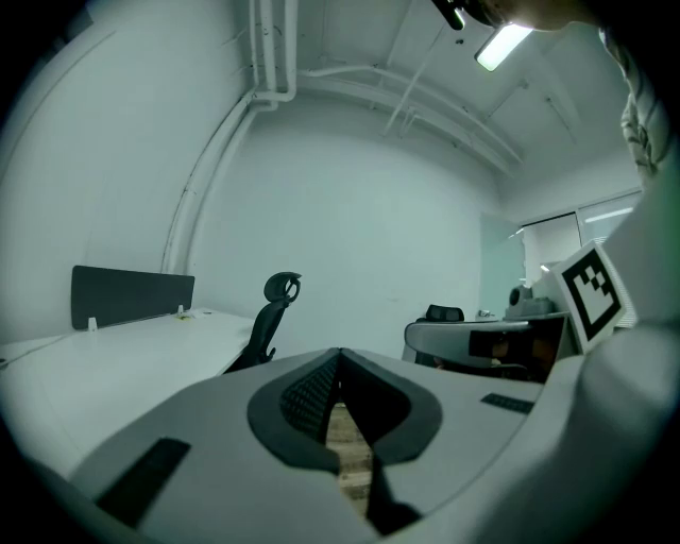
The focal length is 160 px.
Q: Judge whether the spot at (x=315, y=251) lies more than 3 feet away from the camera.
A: yep
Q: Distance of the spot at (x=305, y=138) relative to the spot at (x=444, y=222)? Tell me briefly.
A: Somewhere around 5.8 feet.
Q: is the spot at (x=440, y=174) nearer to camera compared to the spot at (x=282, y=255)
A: nope
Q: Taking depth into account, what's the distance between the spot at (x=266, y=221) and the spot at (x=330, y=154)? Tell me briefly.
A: That's roughly 3.1 feet.
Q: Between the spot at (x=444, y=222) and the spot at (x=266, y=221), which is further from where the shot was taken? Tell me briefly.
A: That's the spot at (x=444, y=222).
